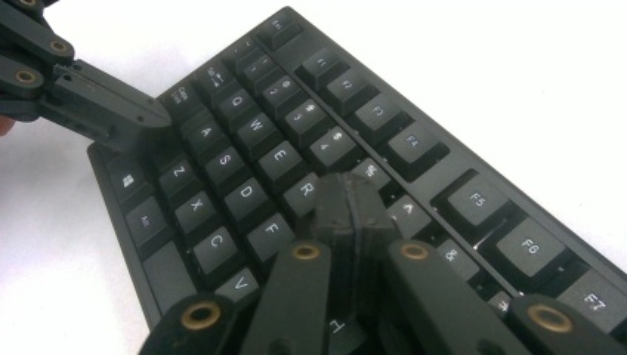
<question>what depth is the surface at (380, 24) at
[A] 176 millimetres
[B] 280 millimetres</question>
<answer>A</answer>
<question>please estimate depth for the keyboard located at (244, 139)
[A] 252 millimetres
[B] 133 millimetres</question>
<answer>B</answer>
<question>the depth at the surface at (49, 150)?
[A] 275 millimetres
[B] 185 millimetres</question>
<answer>B</answer>
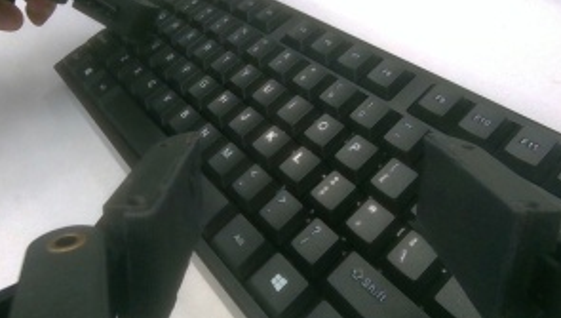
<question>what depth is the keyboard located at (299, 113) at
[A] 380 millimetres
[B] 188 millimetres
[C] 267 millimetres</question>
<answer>B</answer>
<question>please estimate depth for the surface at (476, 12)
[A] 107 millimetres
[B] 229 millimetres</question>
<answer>B</answer>
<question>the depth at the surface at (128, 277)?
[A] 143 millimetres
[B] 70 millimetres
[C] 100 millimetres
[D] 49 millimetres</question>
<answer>B</answer>
